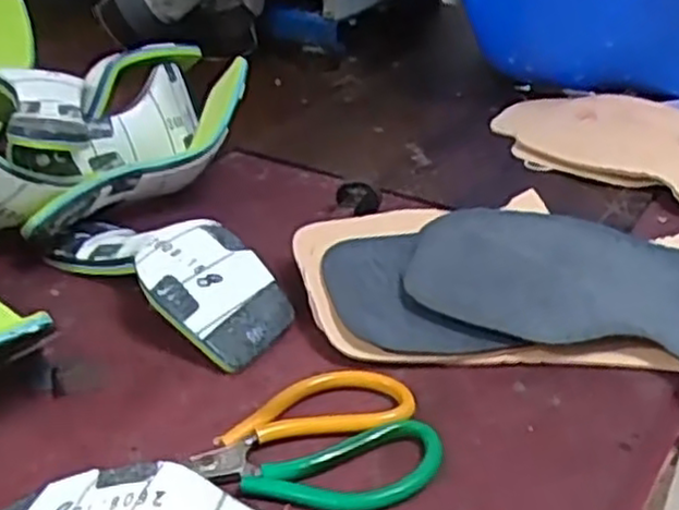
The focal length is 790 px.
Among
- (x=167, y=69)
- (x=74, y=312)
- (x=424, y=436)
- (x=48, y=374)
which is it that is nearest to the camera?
(x=424, y=436)

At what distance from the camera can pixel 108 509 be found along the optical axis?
358 mm

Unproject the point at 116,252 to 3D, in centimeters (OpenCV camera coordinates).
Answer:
(-15.7, -0.1, 57.8)

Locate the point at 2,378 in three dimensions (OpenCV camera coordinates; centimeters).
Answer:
(-20.1, 7.5, 49.3)

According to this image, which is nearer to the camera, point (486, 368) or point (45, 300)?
point (486, 368)

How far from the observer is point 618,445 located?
1.450 ft

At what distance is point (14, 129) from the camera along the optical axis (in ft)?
1.849

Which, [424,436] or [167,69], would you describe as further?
[167,69]

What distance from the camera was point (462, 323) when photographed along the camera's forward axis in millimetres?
502

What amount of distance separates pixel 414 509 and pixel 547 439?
9.4cm

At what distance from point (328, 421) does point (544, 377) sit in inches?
5.75

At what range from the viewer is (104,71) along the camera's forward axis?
2.305ft

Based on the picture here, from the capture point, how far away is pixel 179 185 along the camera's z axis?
0.658 metres

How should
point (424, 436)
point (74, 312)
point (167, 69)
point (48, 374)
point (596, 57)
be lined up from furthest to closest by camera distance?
point (596, 57) > point (167, 69) > point (74, 312) > point (48, 374) > point (424, 436)

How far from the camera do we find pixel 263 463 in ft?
1.390

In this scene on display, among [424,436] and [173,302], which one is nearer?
[424,436]

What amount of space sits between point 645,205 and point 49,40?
0.750 m

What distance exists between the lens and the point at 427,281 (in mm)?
524

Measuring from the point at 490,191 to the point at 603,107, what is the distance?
18.7cm

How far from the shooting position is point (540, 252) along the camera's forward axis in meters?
0.540

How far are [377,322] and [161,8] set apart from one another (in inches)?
20.99

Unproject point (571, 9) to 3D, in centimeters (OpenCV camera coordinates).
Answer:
(22.9, -24.2, 78.2)

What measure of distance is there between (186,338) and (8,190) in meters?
0.185
